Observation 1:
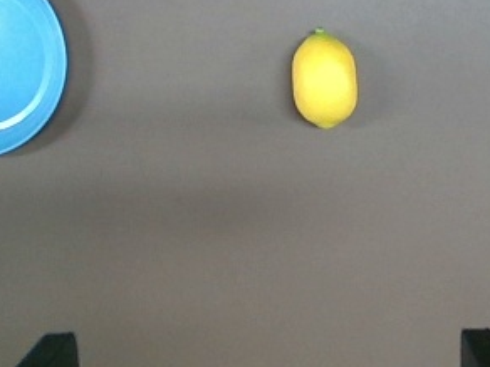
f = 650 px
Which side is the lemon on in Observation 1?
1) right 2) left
1
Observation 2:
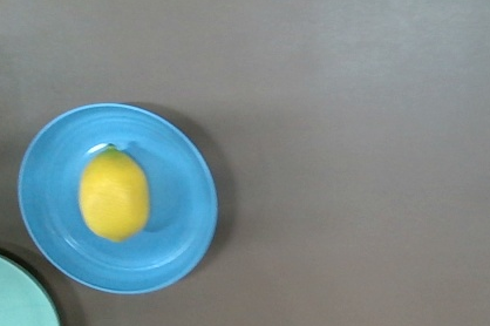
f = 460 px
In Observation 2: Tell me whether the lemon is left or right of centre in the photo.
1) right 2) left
2
